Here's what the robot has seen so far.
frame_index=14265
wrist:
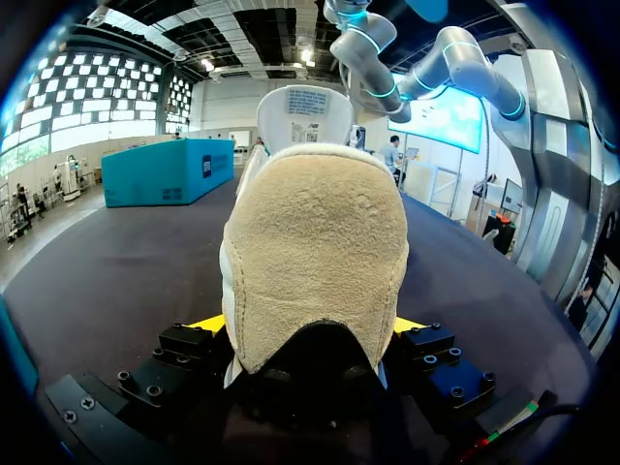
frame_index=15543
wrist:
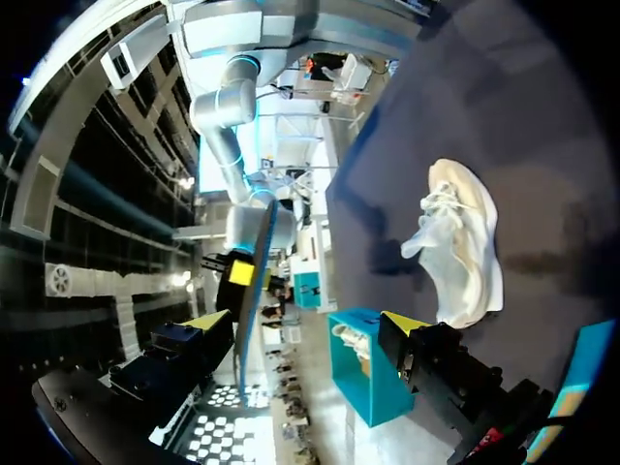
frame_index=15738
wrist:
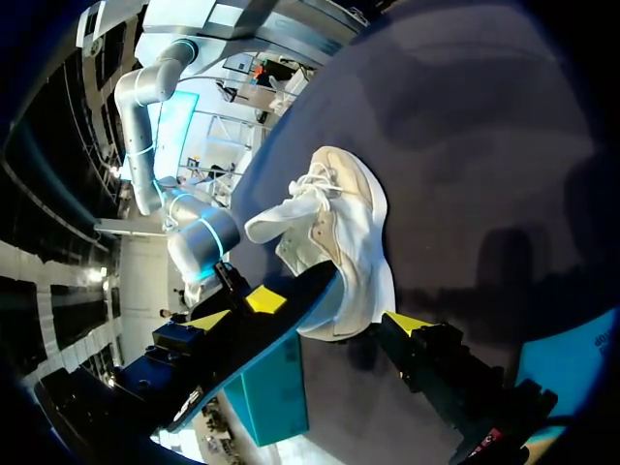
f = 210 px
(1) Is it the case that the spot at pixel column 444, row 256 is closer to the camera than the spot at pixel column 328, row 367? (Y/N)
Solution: Y
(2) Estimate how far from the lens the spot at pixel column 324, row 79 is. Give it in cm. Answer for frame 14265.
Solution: 521.4cm
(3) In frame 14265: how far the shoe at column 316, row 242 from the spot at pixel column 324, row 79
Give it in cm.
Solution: 728.0cm
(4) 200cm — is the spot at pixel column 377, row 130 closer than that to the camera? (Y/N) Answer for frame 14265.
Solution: N
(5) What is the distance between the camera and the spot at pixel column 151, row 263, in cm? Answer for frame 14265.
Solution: 18.3cm
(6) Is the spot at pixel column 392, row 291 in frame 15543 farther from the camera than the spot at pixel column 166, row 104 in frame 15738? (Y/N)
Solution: N
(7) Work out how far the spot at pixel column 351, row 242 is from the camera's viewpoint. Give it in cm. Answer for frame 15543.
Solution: 83.7cm
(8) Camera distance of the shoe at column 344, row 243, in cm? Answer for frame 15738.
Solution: 21.7cm
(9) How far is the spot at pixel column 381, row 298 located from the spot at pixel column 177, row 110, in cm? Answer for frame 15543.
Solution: 714.1cm
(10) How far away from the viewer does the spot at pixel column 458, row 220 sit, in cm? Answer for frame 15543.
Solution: 22.6cm
